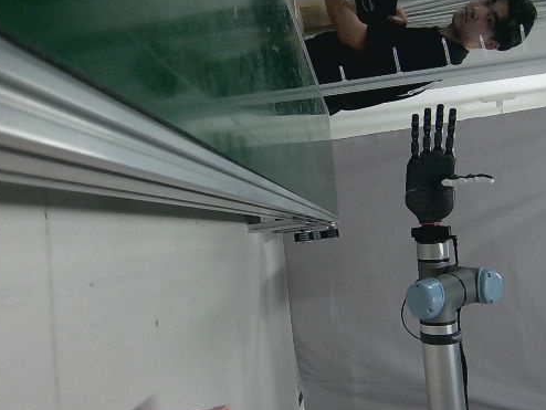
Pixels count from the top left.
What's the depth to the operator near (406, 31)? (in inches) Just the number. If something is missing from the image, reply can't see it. 67.8
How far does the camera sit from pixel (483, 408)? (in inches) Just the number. 57.0
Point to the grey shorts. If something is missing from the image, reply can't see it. can't see it
